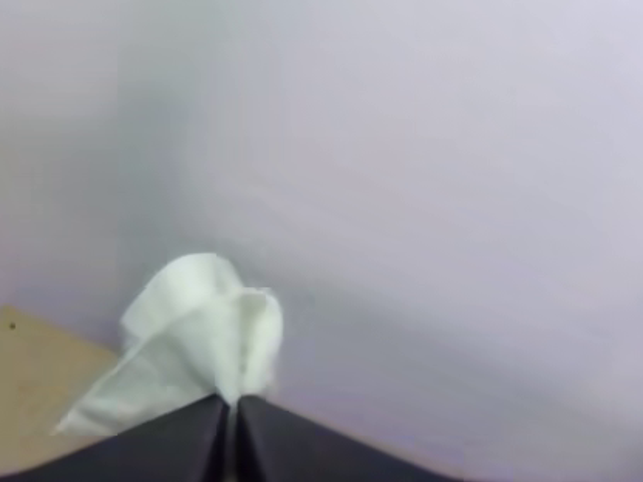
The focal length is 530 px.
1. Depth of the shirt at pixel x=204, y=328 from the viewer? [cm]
11.9
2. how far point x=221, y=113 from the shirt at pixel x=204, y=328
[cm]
39.8
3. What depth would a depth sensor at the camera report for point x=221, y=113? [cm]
48.6
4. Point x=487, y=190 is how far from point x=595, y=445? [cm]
46.7
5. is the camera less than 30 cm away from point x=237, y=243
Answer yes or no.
No
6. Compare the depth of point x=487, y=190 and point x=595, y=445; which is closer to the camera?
point x=487, y=190
